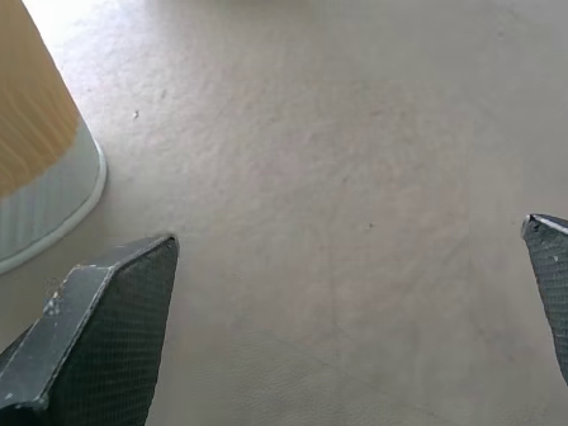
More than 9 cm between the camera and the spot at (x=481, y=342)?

Yes.

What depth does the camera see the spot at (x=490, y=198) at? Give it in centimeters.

Approximately 14.3 cm.

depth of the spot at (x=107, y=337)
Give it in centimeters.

Approximately 7.1 cm.

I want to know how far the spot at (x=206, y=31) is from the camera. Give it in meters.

Approximately 0.207 m.

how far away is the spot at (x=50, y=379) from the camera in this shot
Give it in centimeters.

Approximately 5.9 cm.

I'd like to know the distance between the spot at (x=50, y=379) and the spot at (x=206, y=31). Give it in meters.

Approximately 0.175 m.

